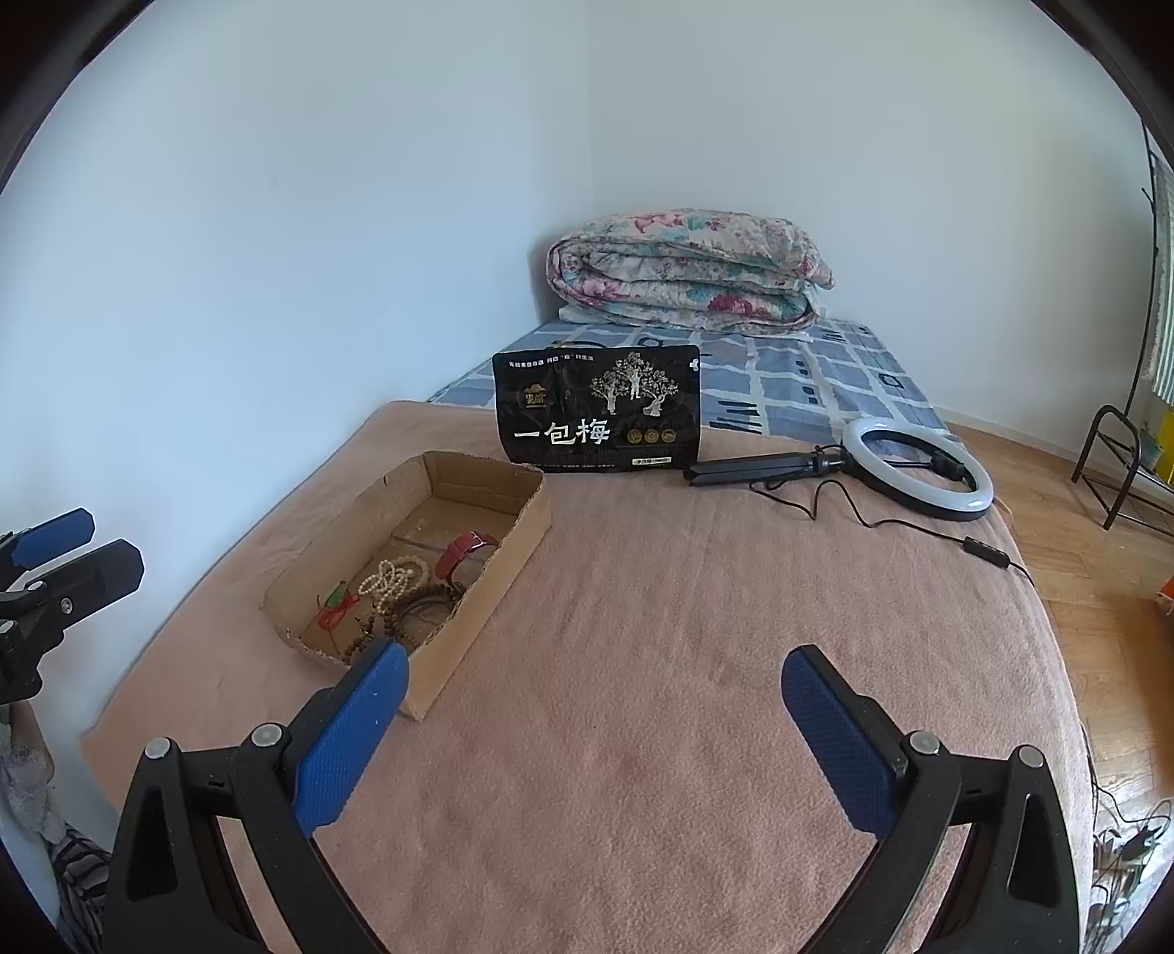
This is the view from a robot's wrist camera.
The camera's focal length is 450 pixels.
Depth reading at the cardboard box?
508 mm.
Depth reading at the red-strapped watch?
361 mm.
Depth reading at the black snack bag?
510 mm.
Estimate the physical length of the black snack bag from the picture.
234 mm.
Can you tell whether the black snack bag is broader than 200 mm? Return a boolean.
False
